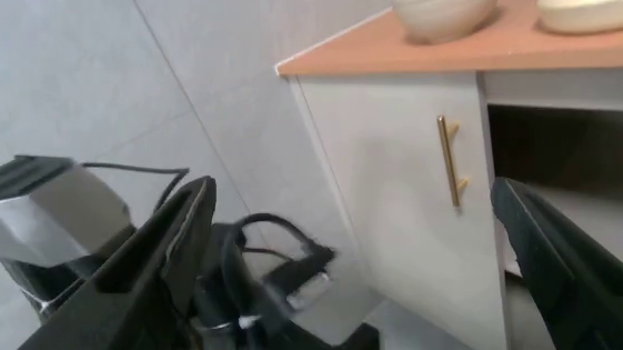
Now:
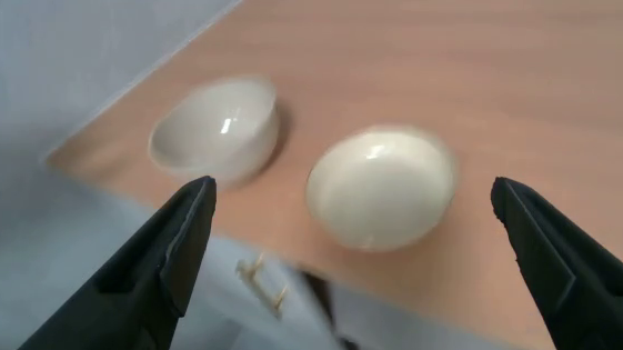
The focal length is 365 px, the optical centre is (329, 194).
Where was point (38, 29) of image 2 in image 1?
out of view
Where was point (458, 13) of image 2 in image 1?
out of view
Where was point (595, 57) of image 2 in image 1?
out of view
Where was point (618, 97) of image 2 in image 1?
out of view
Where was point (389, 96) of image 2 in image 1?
out of view
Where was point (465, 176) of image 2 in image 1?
out of view
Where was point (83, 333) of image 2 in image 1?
on the gripper
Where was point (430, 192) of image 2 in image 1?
out of view
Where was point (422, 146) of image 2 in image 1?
out of view
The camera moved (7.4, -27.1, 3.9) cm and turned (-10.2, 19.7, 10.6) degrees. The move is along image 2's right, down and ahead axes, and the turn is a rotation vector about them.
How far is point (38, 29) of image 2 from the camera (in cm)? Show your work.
Match in image 1: out of view, so can't triangulate
Estimated depth ≈ 52.6 cm
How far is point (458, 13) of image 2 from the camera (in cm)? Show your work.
Match in image 1: out of view, so can't triangulate
Estimated depth ≈ 58.2 cm
